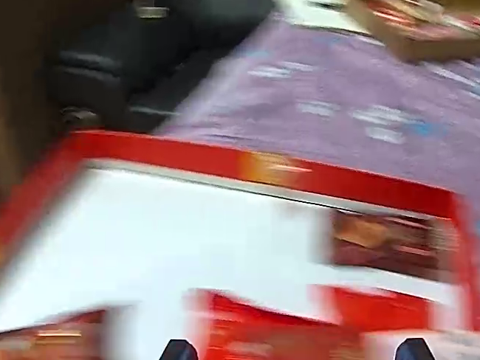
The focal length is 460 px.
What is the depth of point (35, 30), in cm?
106.7
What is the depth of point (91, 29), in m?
1.28
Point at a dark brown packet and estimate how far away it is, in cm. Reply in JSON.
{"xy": [385, 243], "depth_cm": 25.9}
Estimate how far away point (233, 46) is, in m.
1.47
